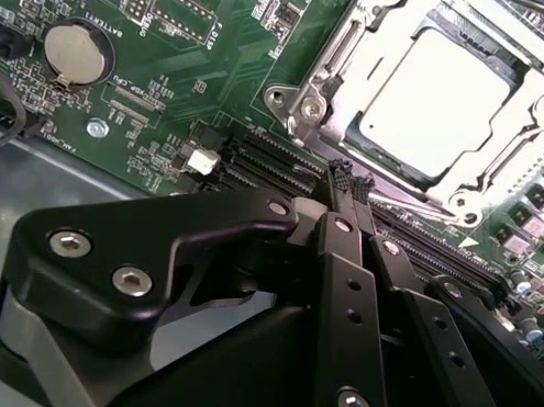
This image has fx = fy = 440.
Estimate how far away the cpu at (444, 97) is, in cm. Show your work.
True size ≈ 4.2 cm
Edges: (400, 159), (474, 57)
Size in pixels = √((474 - 400)² + (159 - 57)²) = 126 px
Depth = focal length × true size / size in pixels = 440 × 4.2 / 126 = 14.7 cm
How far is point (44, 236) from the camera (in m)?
0.07
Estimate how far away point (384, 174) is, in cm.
16.9
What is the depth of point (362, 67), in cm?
14.6
